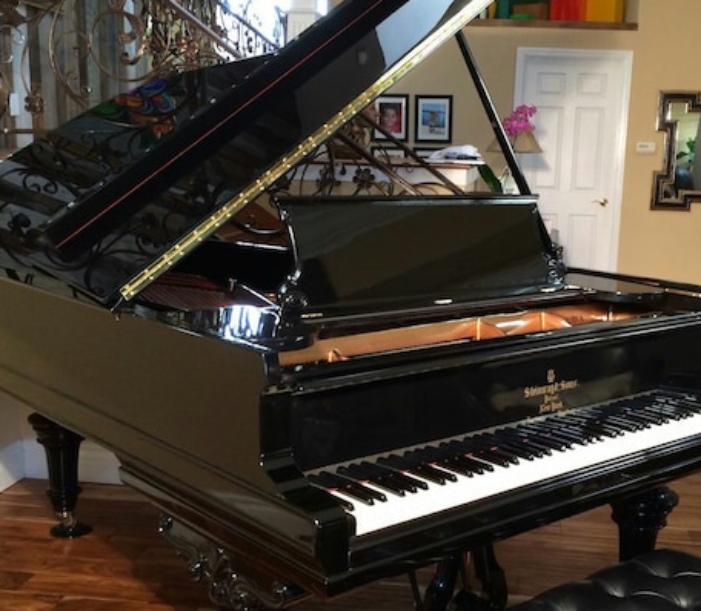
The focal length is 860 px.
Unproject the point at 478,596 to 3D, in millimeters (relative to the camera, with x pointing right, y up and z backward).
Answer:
(316, -718, -2111)

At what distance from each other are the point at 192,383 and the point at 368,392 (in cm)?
31

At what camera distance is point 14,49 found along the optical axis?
5688 mm

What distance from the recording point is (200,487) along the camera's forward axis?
4.98ft

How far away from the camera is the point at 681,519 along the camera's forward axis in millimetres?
3334

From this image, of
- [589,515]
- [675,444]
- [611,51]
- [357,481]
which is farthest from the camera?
[611,51]

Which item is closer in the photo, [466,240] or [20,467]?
[466,240]

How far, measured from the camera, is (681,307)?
2245mm

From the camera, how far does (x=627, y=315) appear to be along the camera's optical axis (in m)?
2.31

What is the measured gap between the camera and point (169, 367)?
157 cm

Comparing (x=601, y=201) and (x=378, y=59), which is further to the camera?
(x=601, y=201)

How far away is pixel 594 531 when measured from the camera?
319 centimetres

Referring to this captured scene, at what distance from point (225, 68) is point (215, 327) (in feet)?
3.67

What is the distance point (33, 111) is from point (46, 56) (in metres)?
2.80

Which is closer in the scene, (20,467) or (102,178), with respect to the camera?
(102,178)

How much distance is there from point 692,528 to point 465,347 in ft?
6.78

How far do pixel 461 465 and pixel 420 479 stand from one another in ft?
0.36

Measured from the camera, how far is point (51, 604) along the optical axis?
8.29 feet

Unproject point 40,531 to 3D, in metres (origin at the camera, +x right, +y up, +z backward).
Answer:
(-1.09, -0.80, -3.00)

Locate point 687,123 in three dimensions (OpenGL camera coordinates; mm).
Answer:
(2834, 1528, -7314)

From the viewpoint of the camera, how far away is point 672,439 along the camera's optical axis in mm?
1857

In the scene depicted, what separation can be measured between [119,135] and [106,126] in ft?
0.48

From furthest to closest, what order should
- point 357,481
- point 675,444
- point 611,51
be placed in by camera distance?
point 611,51, point 675,444, point 357,481
